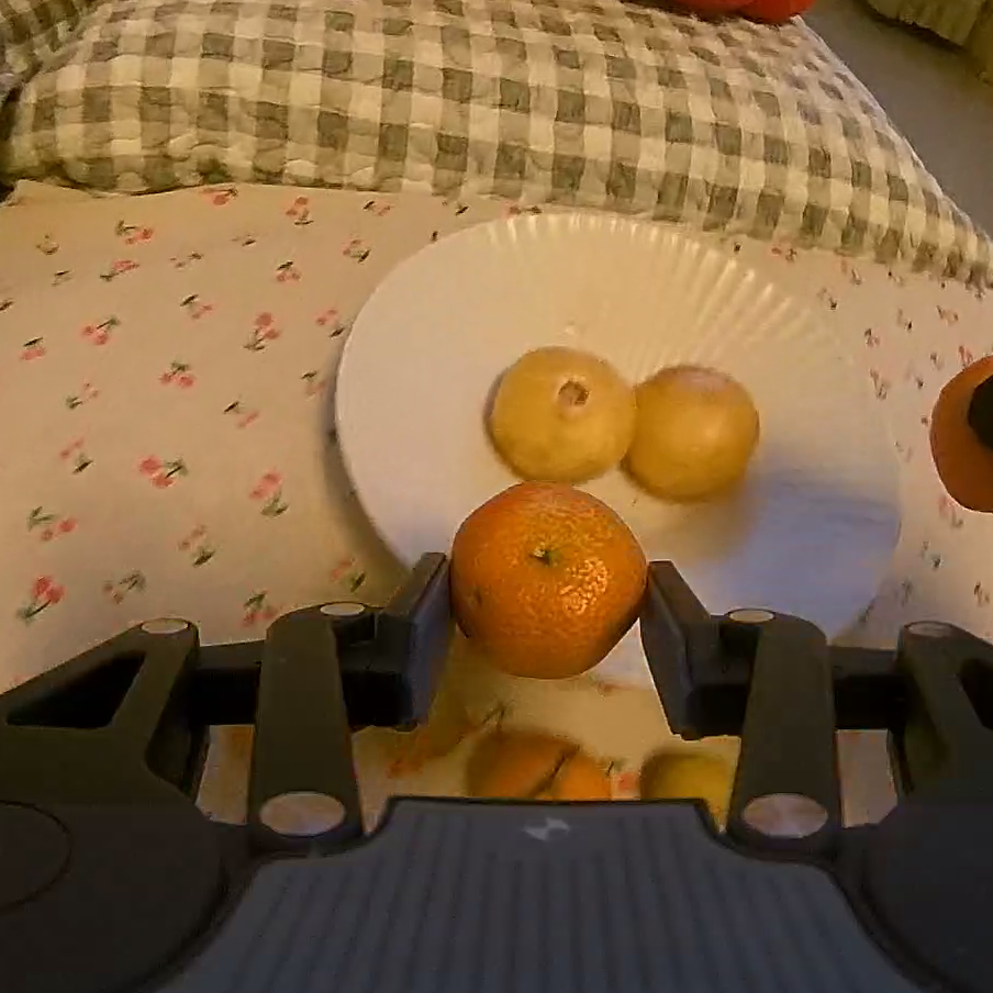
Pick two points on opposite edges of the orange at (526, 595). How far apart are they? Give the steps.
Actual span ≈ 3.3 cm
Edge pixels: (476, 646), (611, 511)
Span in pixels = √((611 - 476)² + (646 - 511)²) = 191 px
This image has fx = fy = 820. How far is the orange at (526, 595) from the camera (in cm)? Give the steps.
Distance from the camera = focal length · actual span / span in pixels = 820 · 3.3 / 191 = 14.2 cm
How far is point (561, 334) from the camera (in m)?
0.338
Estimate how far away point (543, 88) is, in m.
0.402
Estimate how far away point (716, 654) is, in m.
0.103
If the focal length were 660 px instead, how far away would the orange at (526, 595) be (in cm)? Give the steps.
Distance from the camera = focal length · actual span / span in pixels = 660 · 3.3 / 191 = 11.4 cm
